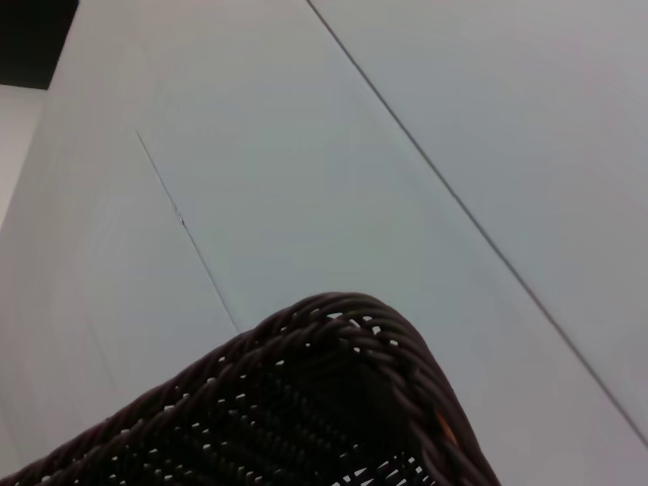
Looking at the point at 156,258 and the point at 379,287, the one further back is the point at 156,258.
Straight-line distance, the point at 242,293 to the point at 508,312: 0.388 meters.
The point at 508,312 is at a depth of 0.578 meters.
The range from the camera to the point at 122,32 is 1.059 meters.
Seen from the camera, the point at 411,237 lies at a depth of 0.647 meters.
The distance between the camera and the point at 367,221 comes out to 0.687 meters.
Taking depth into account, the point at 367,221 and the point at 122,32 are 0.640 meters apart.
